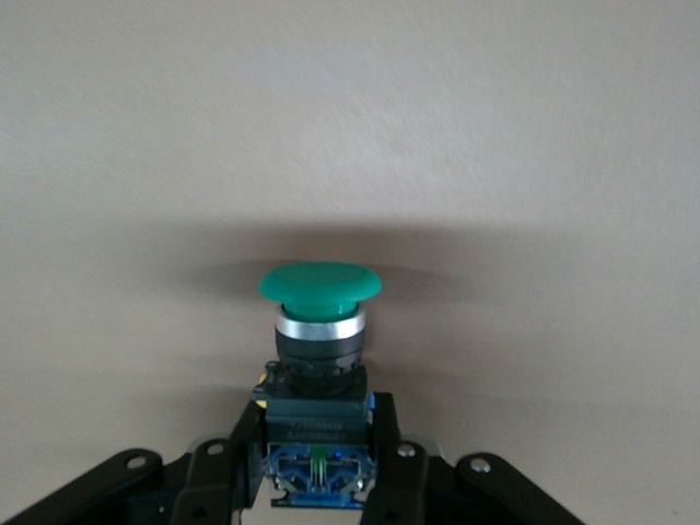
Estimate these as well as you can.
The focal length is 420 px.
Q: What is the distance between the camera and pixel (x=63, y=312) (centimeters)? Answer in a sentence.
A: Relative to the camera, pixel (x=63, y=312) sits at a depth of 17.2cm.
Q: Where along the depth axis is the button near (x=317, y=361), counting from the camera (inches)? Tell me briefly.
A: From the lens, the button near (x=317, y=361) is about 5.3in away.
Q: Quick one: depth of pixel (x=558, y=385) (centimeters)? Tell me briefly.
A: Looking through the camera, pixel (x=558, y=385) is about 16.5cm away.
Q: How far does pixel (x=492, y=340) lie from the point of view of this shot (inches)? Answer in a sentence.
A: Seen from the camera, pixel (x=492, y=340) lies at a depth of 6.4in.
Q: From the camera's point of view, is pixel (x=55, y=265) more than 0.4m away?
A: no
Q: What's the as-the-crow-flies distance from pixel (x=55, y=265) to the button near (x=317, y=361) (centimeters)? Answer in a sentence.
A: In the real scene, pixel (x=55, y=265) and the button near (x=317, y=361) are separated by 11.8cm, point to point.
